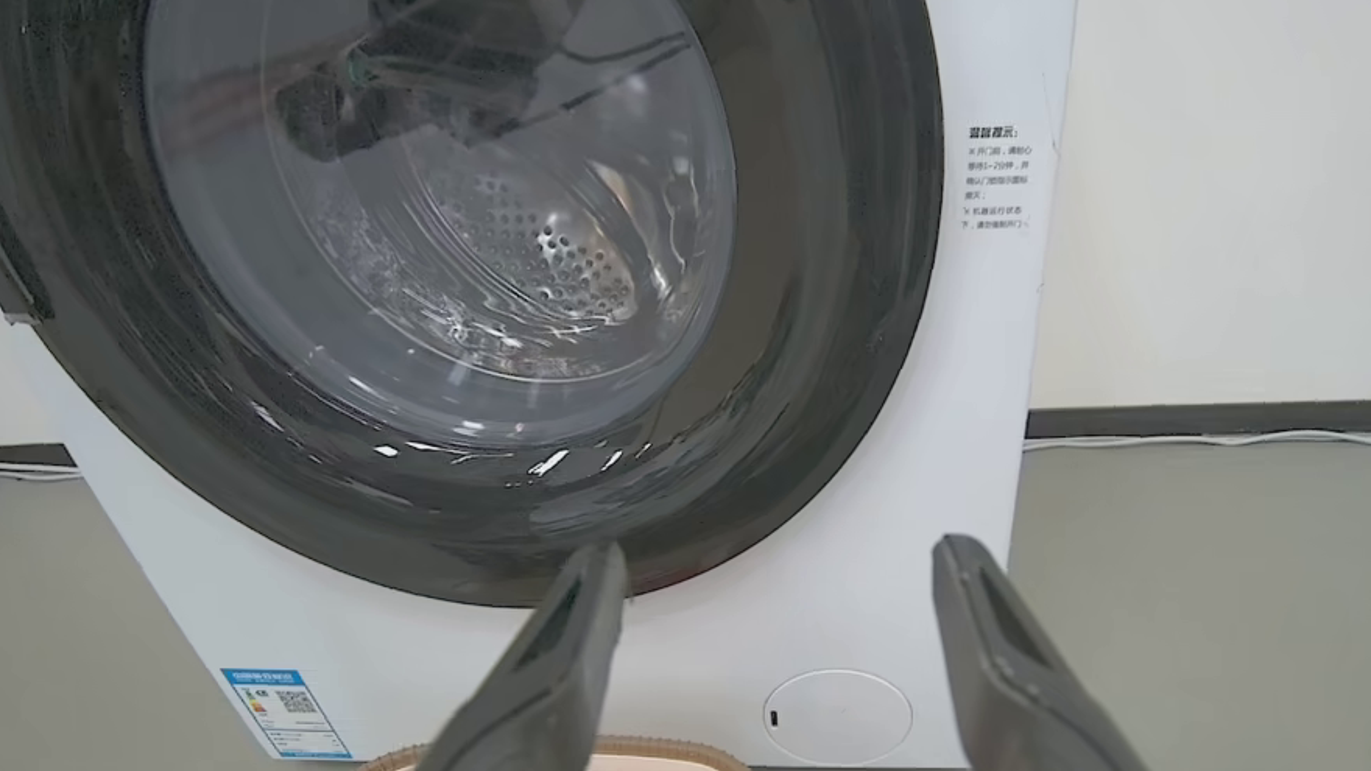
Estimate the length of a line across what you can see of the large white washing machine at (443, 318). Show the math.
Actual span ≈ 53.0 cm
Opposite edges: (11, 318), (1033, 318)
Span in pixels = 1033 − 11 = 1022 px
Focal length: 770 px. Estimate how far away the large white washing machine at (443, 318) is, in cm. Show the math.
Depth = focal length × actual span / span in pixels = 770 × 53.0 / 1022 = 39.9 cm
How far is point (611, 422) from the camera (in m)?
0.435
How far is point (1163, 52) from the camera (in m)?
0.689
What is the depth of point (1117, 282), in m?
0.807
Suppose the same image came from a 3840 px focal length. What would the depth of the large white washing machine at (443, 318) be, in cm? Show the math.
Depth = focal length × actual span / span in pixels = 3840 × 53.0 / 1022 = 199.1 cm
